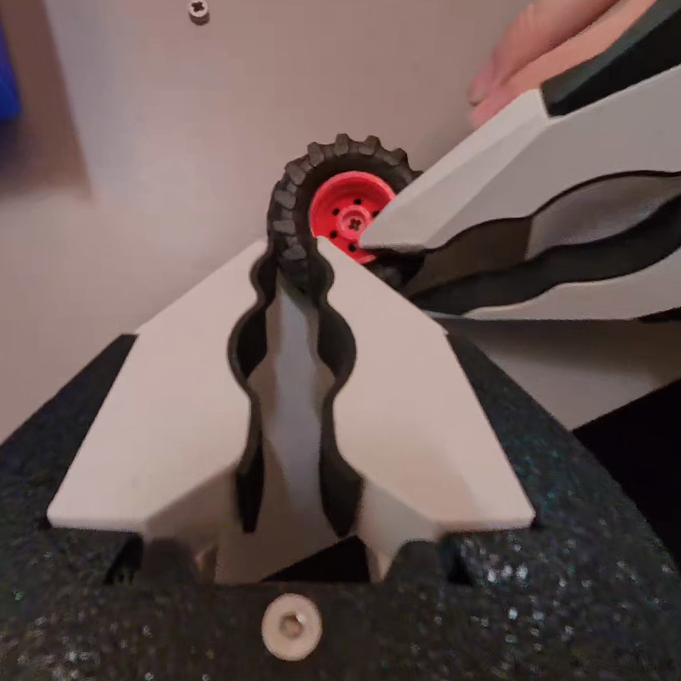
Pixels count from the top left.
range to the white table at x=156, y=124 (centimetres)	16
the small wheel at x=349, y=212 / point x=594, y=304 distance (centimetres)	8
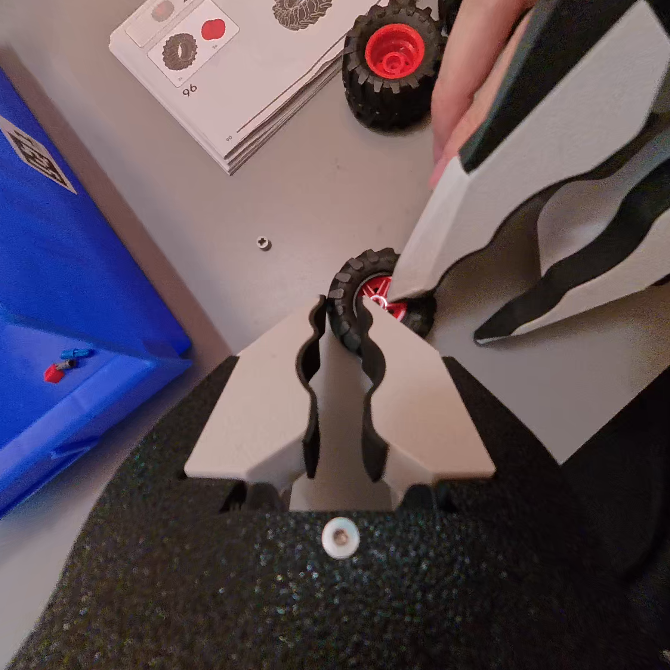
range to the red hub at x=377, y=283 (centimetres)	15
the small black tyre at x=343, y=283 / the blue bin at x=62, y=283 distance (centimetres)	11
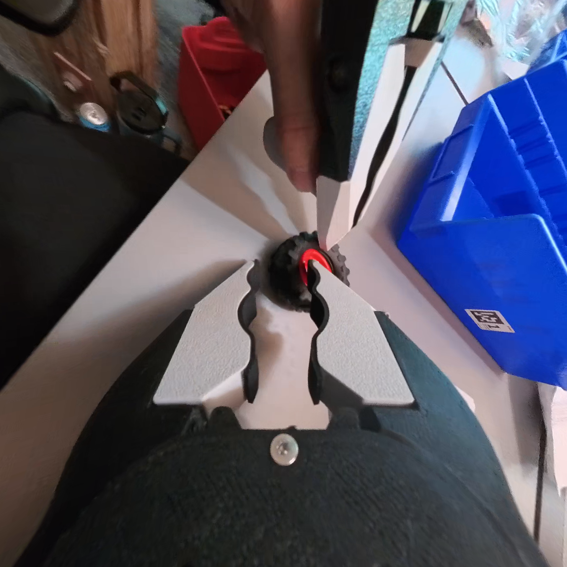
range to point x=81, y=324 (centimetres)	12
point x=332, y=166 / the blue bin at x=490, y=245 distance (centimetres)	16
